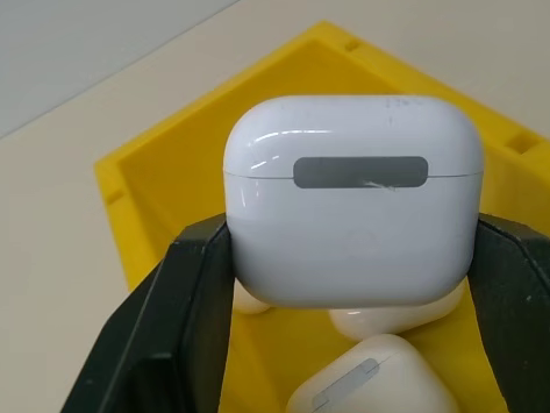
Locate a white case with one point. (x=352, y=204)
